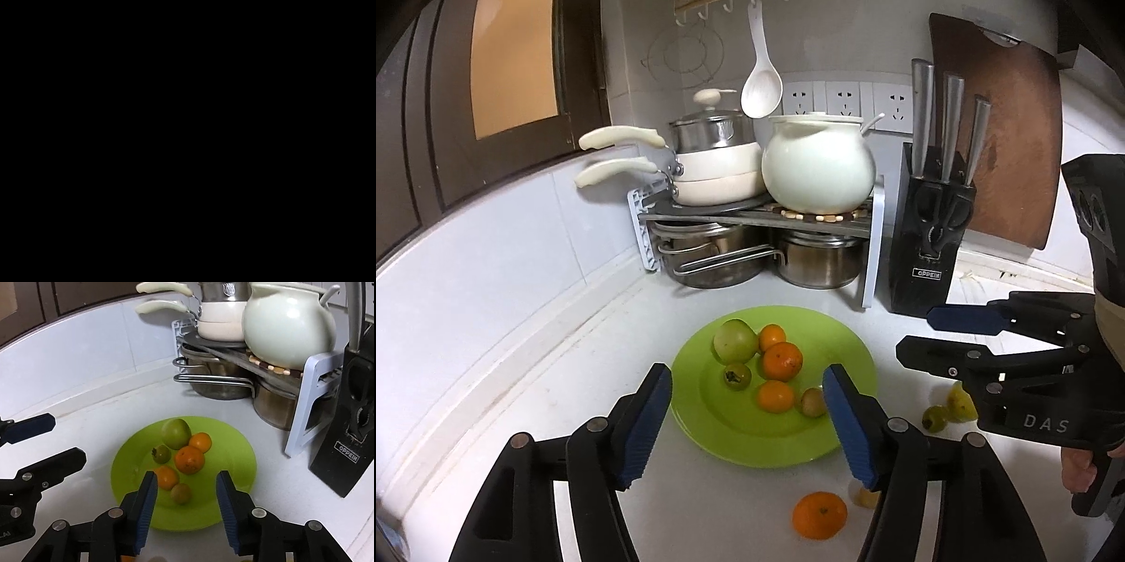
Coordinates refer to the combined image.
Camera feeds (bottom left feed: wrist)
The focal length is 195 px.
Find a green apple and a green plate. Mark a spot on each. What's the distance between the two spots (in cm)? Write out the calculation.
Green apple: at (176, 433), depth ≈ 30.7 cm
Green plate: at (233, 458), depth ≈ 29.0 cm
Difference across the image ≈ 9.8 cm
Depth difference = 30.7 − 29.0 = 1.7 cm
Total distance = √(difference across the image² + depth difference²) = √(9.8² + 1.7²) = 9.9 cm
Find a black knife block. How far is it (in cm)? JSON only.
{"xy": [334, 470], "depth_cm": 21.7}
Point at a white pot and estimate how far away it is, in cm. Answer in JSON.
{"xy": [288, 326], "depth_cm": 20.2}
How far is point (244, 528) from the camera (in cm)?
7.2
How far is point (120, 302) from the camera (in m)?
0.418
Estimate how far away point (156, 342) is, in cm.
51.1
